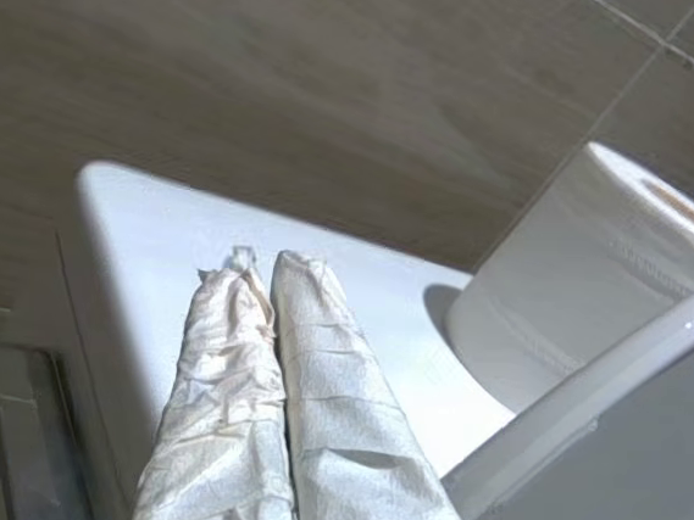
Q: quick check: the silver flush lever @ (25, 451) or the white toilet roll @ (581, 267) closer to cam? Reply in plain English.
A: Between the silver flush lever @ (25, 451) and the white toilet roll @ (581, 267), the one more in the foreground is the silver flush lever.
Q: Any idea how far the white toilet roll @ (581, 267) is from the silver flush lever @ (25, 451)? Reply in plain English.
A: In the real scene, the white toilet roll @ (581, 267) and the silver flush lever @ (25, 451) are separated by 225 mm, point to point.
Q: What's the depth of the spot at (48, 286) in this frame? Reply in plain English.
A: The range from the camera to the spot at (48, 286) is 302 mm.
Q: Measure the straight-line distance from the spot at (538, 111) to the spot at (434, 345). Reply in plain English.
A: The 3D distance between the spot at (538, 111) and the spot at (434, 345) comes to 244 mm.
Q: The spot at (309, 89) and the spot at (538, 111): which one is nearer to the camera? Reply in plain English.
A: Of the spot at (538, 111) and the spot at (309, 89), the one nearer the lens is the spot at (309, 89).
